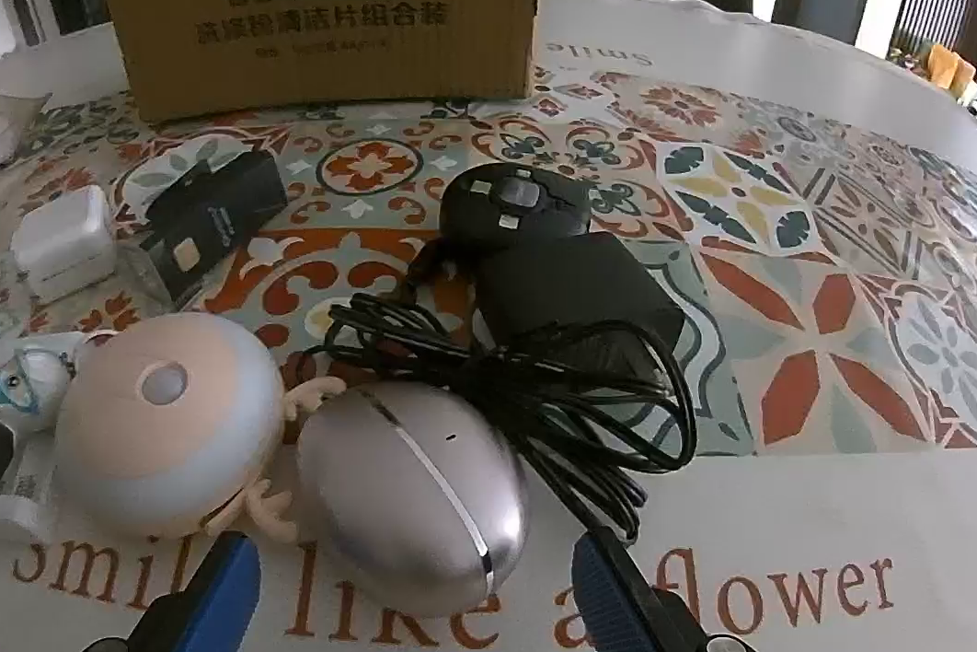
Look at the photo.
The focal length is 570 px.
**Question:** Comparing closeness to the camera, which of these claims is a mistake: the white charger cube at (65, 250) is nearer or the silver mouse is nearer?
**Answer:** the white charger cube is nearer

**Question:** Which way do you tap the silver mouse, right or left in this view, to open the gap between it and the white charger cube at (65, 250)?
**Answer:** right

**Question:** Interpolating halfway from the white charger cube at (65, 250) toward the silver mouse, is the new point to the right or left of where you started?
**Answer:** right

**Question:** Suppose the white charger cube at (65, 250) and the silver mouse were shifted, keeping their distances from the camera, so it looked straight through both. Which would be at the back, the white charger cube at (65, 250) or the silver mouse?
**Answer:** the white charger cube

